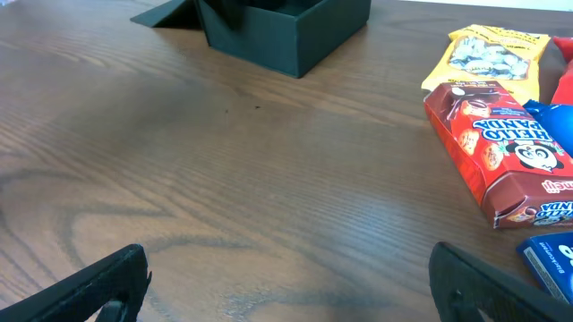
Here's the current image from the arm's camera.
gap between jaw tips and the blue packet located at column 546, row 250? about 19.8 centimeters
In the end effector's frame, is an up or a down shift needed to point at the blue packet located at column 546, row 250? down
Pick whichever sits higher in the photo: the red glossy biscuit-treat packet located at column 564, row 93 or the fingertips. the red glossy biscuit-treat packet located at column 564, row 93
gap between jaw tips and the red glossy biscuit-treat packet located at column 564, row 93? about 35.5 centimeters
